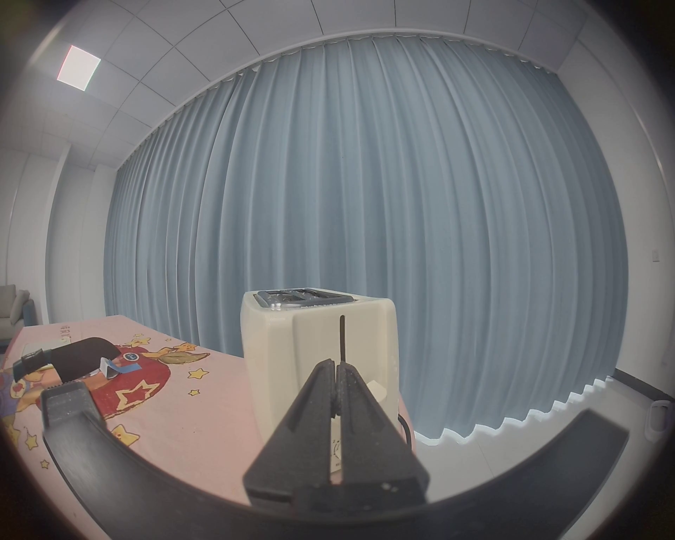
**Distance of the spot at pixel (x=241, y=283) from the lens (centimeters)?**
97 cm.

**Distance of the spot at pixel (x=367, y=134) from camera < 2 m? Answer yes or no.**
Yes.

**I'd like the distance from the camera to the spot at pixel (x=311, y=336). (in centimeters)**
11 cm.

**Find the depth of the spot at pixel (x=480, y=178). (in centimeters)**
68 cm.

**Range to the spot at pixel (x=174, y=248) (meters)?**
1.07 m.

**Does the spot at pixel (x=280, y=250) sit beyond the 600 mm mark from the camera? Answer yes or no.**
Yes.

